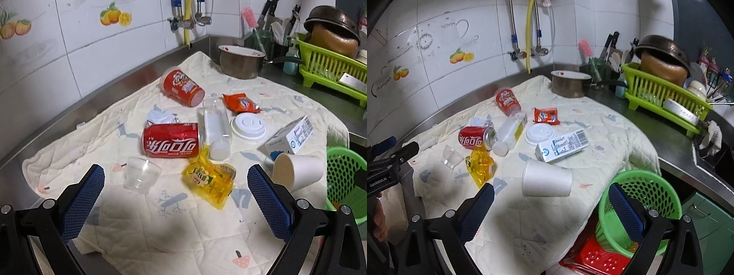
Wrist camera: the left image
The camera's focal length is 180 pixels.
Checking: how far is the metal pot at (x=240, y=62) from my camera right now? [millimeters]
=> 578 millimeters
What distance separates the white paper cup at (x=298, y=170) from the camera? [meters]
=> 0.223 meters
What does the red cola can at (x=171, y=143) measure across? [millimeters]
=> 66 millimeters
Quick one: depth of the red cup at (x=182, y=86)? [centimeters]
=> 47.4 centimeters
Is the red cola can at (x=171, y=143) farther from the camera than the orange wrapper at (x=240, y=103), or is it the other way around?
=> the orange wrapper
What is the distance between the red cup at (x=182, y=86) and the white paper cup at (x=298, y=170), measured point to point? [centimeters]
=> 34.8 centimeters
